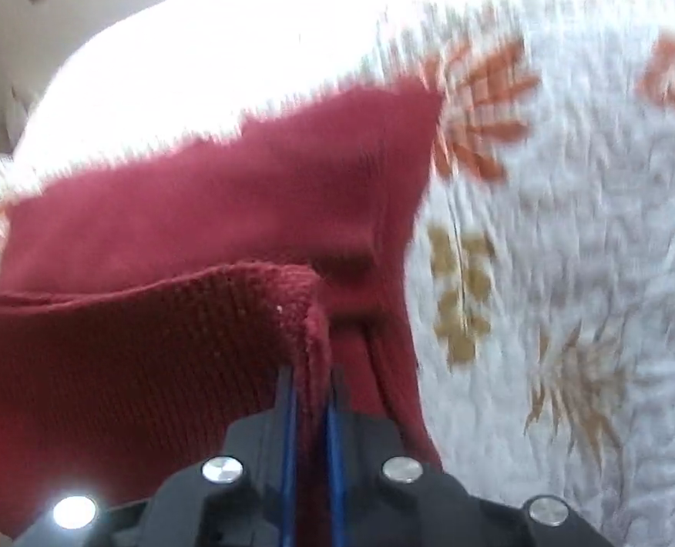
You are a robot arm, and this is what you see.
1. what is the distance from camera to the surface at 475,147 minus the distance to the surface at 412,527
Roughly is fine.
approx. 27 centimeters
2. what is the distance from camera to the surface at 43,86 minus the distance to the surface at 353,518
Roughly is fine.
approx. 203 centimeters
3. what is the distance from camera to the surface at 390,51 minus the distance to the surface at 35,349
Roughly is fine.
approx. 27 centimeters
